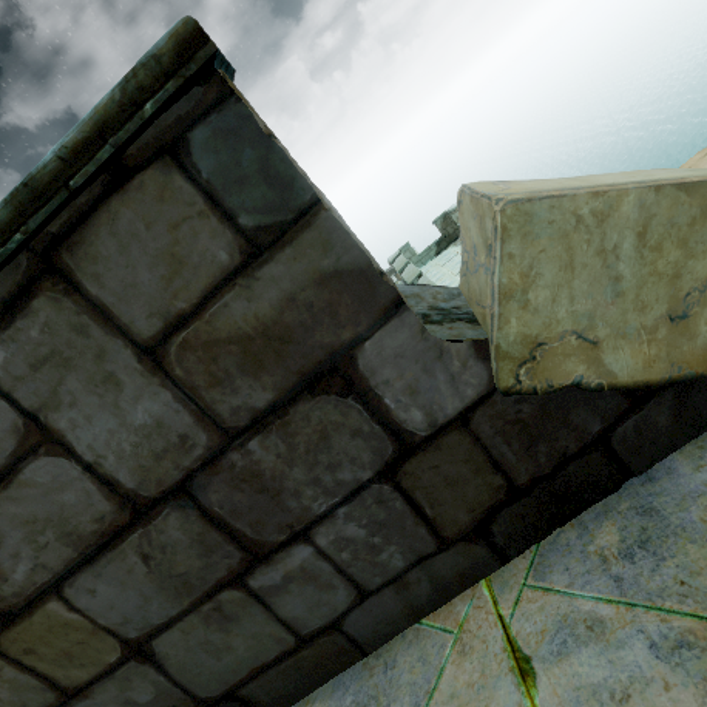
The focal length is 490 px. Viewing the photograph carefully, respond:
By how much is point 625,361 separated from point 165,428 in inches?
48.4

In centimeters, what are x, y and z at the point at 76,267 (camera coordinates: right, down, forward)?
(-67, -21, 120)

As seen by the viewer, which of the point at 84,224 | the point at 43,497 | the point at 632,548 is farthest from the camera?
the point at 43,497

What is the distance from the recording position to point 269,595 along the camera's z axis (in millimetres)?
1514

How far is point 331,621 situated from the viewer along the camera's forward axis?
1.56 metres

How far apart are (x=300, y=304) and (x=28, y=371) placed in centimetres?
72

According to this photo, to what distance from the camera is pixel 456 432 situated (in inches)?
53.9

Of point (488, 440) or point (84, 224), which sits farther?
point (488, 440)

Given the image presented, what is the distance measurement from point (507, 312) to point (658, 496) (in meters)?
0.67

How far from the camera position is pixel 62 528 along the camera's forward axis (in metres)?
1.41

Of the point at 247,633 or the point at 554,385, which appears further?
the point at 247,633

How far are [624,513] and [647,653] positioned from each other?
1.28 feet

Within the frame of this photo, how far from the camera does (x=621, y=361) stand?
128 cm

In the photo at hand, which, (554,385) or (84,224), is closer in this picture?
(84,224)

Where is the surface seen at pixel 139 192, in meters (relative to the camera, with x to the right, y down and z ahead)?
(-0.50, -0.37, 1.16)

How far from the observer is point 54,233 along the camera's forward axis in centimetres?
117

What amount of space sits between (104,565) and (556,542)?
4.40 feet

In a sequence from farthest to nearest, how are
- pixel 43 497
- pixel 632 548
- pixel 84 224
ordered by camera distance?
pixel 43 497
pixel 632 548
pixel 84 224

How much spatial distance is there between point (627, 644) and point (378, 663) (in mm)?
770

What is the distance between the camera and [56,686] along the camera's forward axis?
1603mm

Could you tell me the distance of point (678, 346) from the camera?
49.7 inches

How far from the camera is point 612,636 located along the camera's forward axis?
1.14 m

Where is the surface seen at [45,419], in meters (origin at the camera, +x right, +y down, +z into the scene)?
(-0.81, 0.17, 1.31)
